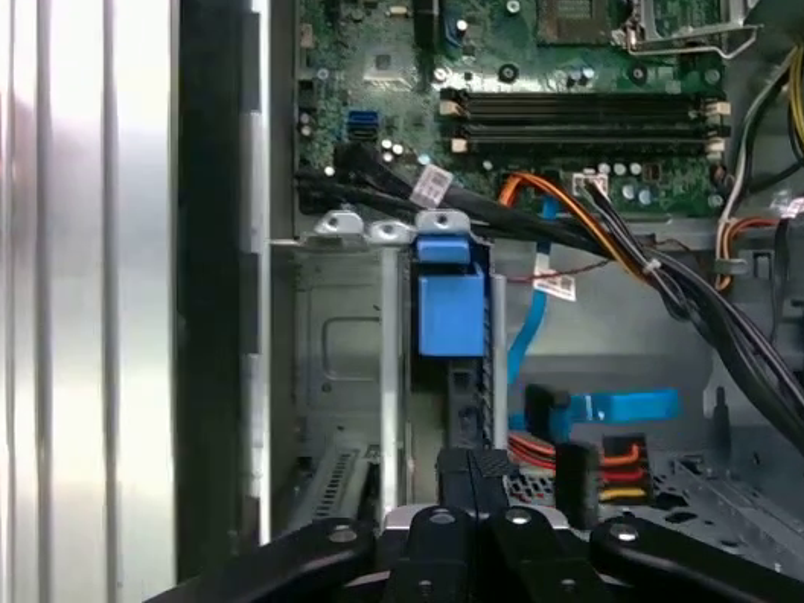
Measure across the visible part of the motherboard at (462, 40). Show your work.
Real size ≈ 23.6 cm
Edge pixels: (299, 37), (721, 45)
Size in pixels = √((721 - 299)² + (45 - 37)²) = 422 px
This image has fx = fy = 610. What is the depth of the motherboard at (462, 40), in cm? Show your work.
Depth = focal length · real size / size in pixels = 610 · 23.6 / 422 = 34.1 cm
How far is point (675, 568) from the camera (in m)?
0.104
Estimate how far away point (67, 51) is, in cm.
36.1
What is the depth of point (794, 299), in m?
0.285
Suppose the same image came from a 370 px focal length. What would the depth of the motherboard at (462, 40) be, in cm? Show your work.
Depth = focal length · real size / size in pixels = 370 · 23.6 / 422 = 20.7 cm
